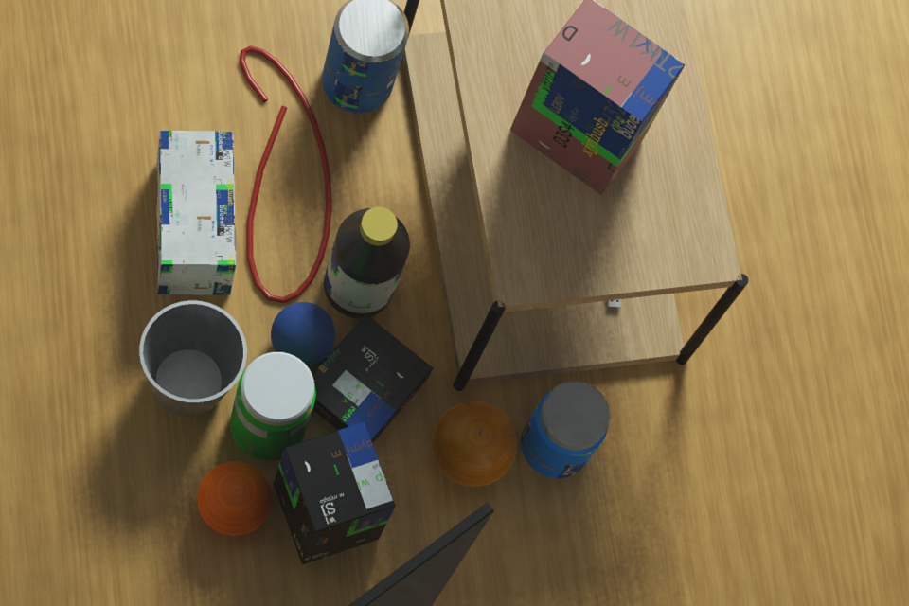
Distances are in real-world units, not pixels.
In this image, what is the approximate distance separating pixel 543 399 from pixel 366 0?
0.384 m

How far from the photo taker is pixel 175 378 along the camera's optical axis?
2194mm

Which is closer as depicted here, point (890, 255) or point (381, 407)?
point (381, 407)

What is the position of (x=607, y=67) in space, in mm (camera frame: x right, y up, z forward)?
(118, 182, 1941)

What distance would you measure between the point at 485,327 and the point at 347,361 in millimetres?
176

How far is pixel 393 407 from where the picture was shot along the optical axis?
218.7 centimetres

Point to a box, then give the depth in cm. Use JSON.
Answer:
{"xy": [595, 95], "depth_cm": 194.0}

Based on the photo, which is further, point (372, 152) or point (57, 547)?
point (372, 152)

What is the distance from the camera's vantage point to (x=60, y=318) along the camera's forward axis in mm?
2200

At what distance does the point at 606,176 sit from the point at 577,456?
10.16 inches

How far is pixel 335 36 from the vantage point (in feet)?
7.210

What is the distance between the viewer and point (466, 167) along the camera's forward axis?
2.286 meters

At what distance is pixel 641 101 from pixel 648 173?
0.526 feet

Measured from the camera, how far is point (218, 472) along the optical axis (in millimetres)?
2125

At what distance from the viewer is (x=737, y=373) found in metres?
2.276

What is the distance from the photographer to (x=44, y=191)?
2236 mm

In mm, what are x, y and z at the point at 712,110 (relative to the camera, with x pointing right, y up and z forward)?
(242, 181, 2358)
